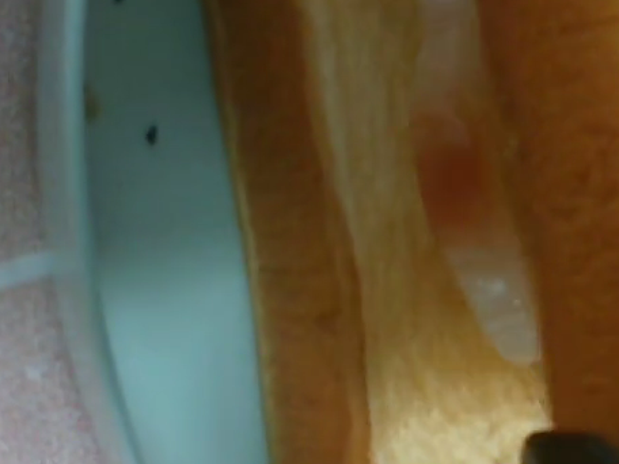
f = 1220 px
From where this photo was taken, how far away is the bottom slice at (312, 122)?
Answer: 5.4 inches or so.
The point at (425, 178) is how far from the camera?
Answer: Roughly 5.6 inches from the viewpoint.
From where the camera is, is the point at (502, 88) the more distant one compared to the point at (201, 417)?
Answer: no
Tell me the distance between the camera and the point at (304, 197).
Answer: 5.5 inches.
Distance of the point at (323, 99) from the lens?
Answer: Depth: 5.4 inches.
Is the point at (451, 0) more distant from the camera than 10 inches?
Answer: no
How far away from the viewer does the point at (250, 349) sit?
Answer: The camera is 6.0 inches from the point at (250, 349).
The point at (502, 88) is how far from the point at (250, 349)?
Answer: approx 1.9 inches
